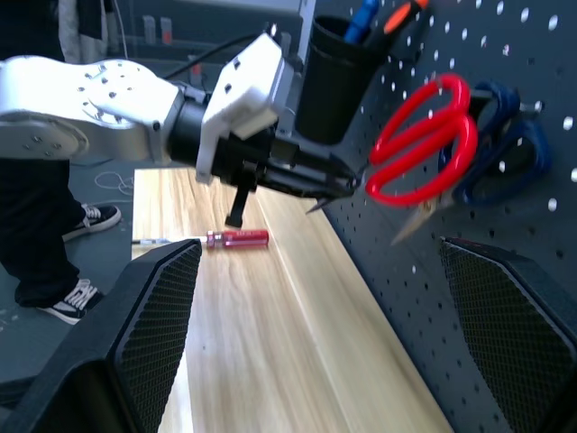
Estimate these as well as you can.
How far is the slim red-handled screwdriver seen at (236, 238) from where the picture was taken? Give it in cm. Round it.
47
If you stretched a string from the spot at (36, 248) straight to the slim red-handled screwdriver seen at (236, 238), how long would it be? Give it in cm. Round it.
74
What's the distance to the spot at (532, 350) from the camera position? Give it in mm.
66
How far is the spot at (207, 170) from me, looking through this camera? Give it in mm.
238
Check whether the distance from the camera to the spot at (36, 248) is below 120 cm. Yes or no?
Yes
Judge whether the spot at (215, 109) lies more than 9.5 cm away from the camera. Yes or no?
Yes
